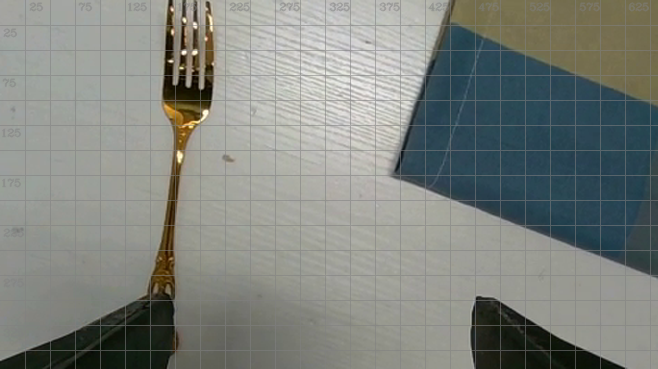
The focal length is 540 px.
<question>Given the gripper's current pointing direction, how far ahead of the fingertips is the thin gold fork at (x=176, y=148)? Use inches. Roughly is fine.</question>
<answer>6</answer>
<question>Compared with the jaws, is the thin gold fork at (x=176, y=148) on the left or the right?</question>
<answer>left</answer>
